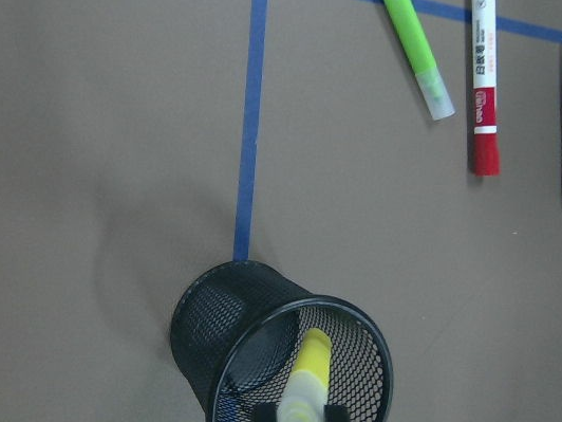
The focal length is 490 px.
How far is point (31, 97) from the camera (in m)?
0.256
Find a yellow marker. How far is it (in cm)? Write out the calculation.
Location: (305, 390)
Edge pixels: (291, 373), (328, 380)
Apparent size = sqrt((328 - 291)^2 + (380 - 373)^2) = 38 px
Actual size ≈ 1.3 cm
Distance = focal length * actual size / apparent size = 490 * 1.3 / 38 = 16.8 cm
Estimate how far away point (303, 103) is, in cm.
31.3
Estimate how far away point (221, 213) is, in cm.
29.6
